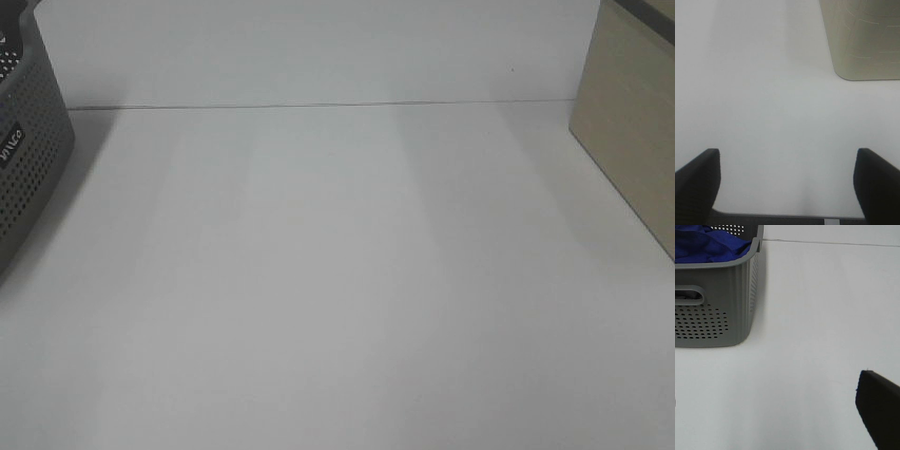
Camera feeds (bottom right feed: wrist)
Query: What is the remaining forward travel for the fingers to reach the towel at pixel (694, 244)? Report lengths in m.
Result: ~0.404 m
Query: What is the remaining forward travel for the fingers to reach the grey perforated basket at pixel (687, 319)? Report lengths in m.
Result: ~0.241 m
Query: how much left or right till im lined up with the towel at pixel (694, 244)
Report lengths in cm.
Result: left by 14.0 cm
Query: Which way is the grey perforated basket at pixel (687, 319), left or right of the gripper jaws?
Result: left
